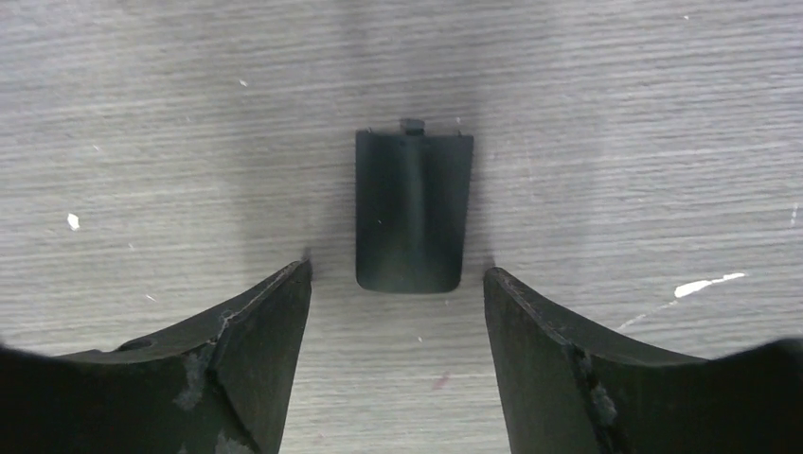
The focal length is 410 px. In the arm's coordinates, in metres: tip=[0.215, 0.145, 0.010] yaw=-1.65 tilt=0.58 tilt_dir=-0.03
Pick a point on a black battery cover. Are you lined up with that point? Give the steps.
Black battery cover: at (413, 210)
Going straight down, the gripper lands at: (395, 274)
Offset right in the picture ≈ 0.006 m
Offset up in the picture ≈ 0.026 m
Picture right, in the arm's axes = (cos(yaw), sin(yaw)) = (cos(-1.65), sin(-1.65)) = (-0.079, -0.997)
Picture up, in the arm's axes = (-sin(yaw), cos(yaw)) = (0.997, -0.079)
Move = offset right × picture right + offset up × picture up = 0.006 × (-0.079, -0.997) + 0.026 × (0.997, -0.079) = (0.025, -0.008) m
New position = tip + move = (0.215, 0.145) + (0.025, -0.008) = (0.240, 0.137) m
Length of the move = √(0.025² + (-0.008)²) = 0.026 m
Lined up (within 0.02 m)? 0.026 ≥ 0.02, so no
